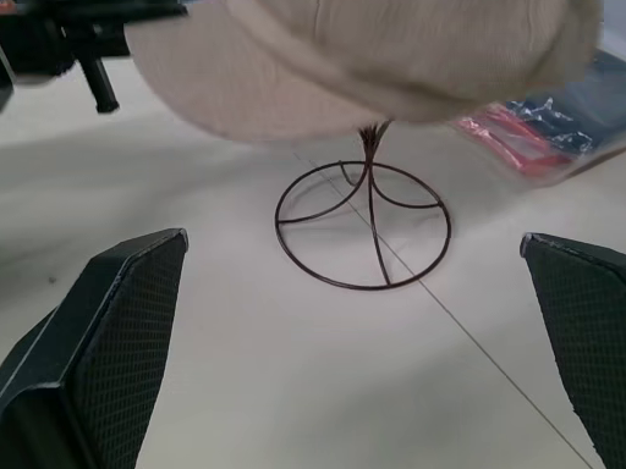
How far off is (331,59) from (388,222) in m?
0.251

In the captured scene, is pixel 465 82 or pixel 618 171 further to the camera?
pixel 618 171

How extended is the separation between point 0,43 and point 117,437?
0.886ft

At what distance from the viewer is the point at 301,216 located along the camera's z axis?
0.445 m

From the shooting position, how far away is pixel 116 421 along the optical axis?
0.067 m

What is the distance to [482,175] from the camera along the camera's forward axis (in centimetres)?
48.7

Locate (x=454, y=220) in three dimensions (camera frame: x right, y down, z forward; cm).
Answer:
(12.7, -1.3, 44.3)

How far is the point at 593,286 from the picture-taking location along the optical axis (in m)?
0.082

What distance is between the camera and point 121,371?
0.223 feet

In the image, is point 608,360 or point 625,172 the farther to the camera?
point 625,172

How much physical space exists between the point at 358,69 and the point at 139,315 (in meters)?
0.160

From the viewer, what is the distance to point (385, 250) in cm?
41.7

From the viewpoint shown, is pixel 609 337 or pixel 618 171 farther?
pixel 618 171

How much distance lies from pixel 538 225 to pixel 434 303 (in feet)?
0.449

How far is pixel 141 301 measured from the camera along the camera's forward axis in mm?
75

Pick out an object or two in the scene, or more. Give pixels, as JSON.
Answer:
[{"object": "dark wire hat stand", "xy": [367, 149]}]

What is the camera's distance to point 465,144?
20.45 inches

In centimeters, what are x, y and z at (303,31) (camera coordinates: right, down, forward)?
(-0.4, -8.5, 19.8)
